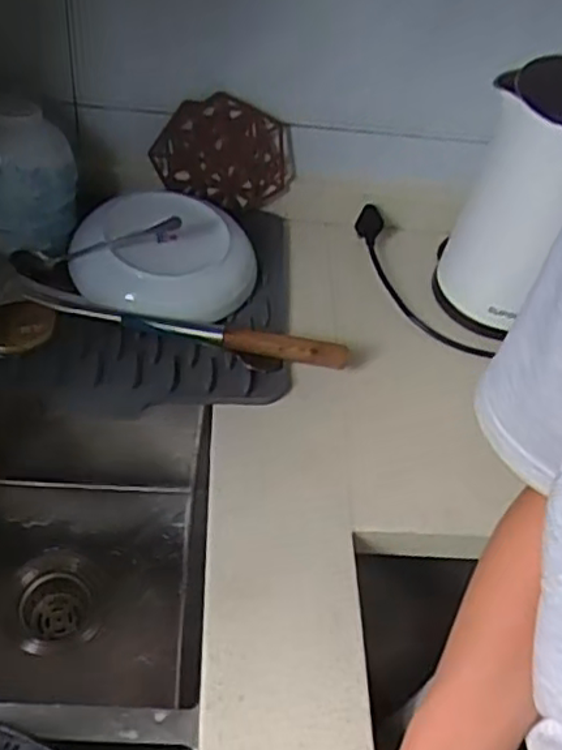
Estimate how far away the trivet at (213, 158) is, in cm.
80.7
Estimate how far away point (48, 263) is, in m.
0.717
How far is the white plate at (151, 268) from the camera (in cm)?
76.1
